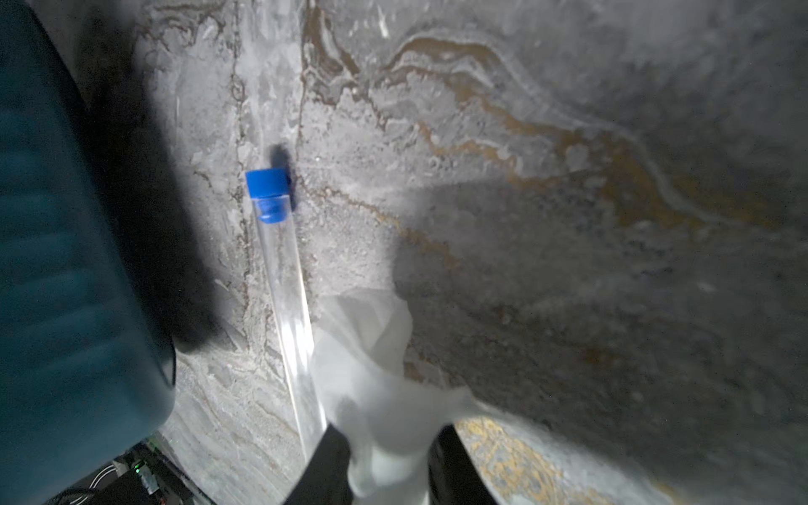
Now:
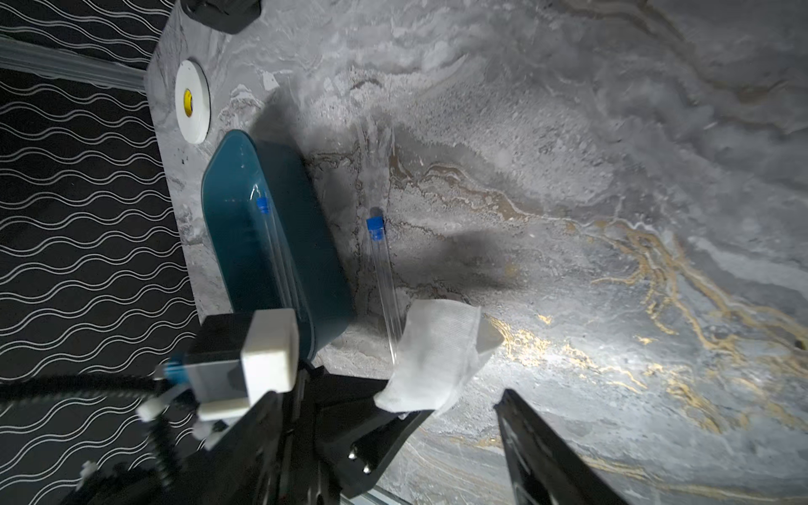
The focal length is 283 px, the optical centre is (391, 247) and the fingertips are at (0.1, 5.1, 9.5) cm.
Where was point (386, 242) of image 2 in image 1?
[295, 229]
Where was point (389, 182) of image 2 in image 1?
[301, 83]
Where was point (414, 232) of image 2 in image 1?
[355, 217]
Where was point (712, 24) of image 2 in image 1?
out of view
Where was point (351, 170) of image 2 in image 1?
[221, 51]
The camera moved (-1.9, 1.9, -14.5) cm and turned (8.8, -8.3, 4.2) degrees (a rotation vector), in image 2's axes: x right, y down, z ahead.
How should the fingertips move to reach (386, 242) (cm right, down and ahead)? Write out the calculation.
Match in image 1: (295, 229)
Lens distortion: small
Corrected for the turn = (295, 229) rotated by (-8.8, 8.3, -4.2) degrees = (339, 278)
Disparity in x = 339 − 386 = -47 px
Pixels from centre = 339 − 391 = -52 px
Depth = (focal length × move right − pixels from centre × move ahead) / disparity = (283 × (-1.9) − (-52) × (-14.5)) / (-47) = (-537.7 − 754) / (-47) = -1291.7 / (-47) = 27.5 cm
Right of the camera = (x − centre x) × depth / focal length = (386 − 391) × 27.5 / 283 = -0.5 cm
Down from the camera = (y − centre y) × depth / focal length = (242 − 247) × 27.5 / 283 = -0.5 cm
From the fingertips = (right, down, depth) − fingertips = (-0.5, -0.5, 27.5) − (0.1, 5.1, 9.5) = (-0.6, -5.6, 18.0) cm
Between the fingers? no
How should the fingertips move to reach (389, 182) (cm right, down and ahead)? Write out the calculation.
Match in image 1: (301, 83)
Lens distortion: small
Corrected for the turn = (301, 83) rotated by (-8.8, 8.3, -4.2) degrees = (340, 146)
Disparity in x = 340 − 389 = -49 px
Pixels from centre = 340 − 391 = -51 px
Depth = (focal length × move right − pixels from centre × move ahead) / disparity = (283 × (-1.9) − (-51) × (-14.5)) / (-49) = (-537.7 − 739.5) / (-49) = -1277.2 / (-49) = 26.1 cm
Right of the camera ≈ -0.3 cm
Down from the camera ≈ -5.6 cm
From the fingertips = (right, down, depth) − fingertips = (-0.3, -5.6, 26.1) − (0.1, 5.1, 9.5) = (-0.4, -10.7, 16.6) cm
Between the fingers? no
